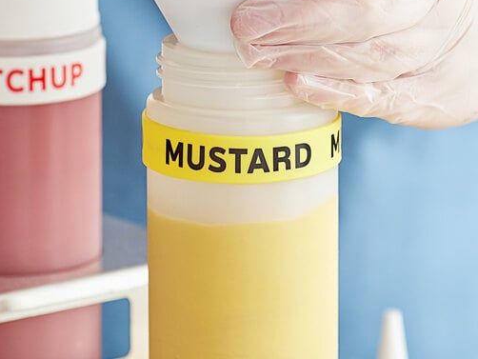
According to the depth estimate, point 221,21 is 0.647 m from the camera.
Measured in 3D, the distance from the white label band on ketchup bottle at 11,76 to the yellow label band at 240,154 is 0.129 m.
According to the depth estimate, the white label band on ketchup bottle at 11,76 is 0.731 m from the camera.
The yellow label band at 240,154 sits 0.644 m from the camera.
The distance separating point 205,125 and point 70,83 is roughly 0.113 m.
